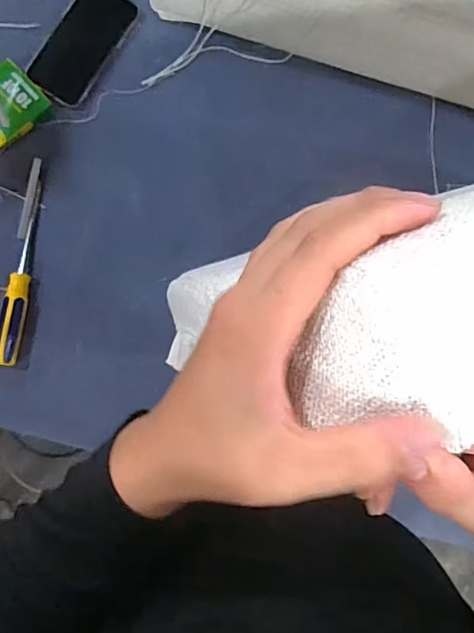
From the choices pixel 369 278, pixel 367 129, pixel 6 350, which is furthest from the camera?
pixel 367 129

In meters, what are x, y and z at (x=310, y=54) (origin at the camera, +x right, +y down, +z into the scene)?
(0.094, -0.337, 0.676)

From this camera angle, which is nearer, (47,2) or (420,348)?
(420,348)

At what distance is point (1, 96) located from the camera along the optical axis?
623mm

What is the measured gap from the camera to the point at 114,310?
2.302 feet

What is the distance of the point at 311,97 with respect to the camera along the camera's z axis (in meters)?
0.718

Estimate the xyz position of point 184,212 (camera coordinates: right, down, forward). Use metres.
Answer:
(-0.072, -0.144, 0.722)

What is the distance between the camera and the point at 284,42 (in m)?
0.662

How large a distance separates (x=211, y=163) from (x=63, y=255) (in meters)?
0.234

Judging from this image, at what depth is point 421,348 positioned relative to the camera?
20.3cm

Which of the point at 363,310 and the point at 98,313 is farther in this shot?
the point at 98,313

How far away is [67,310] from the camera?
67.2cm

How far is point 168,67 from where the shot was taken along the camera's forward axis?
67.5cm

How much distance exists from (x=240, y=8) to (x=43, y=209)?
1.124ft

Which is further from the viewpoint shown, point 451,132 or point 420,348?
point 451,132

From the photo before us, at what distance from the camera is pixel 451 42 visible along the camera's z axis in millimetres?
598

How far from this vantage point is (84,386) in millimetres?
691

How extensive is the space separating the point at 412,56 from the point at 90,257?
47.0cm

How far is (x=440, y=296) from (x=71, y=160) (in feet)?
1.865

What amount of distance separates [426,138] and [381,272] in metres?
0.623

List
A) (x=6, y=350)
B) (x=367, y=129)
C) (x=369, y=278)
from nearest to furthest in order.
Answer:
(x=369, y=278)
(x=6, y=350)
(x=367, y=129)

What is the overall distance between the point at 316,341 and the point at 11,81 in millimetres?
585

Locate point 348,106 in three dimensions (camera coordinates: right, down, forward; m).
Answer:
(0.153, -0.290, 0.727)
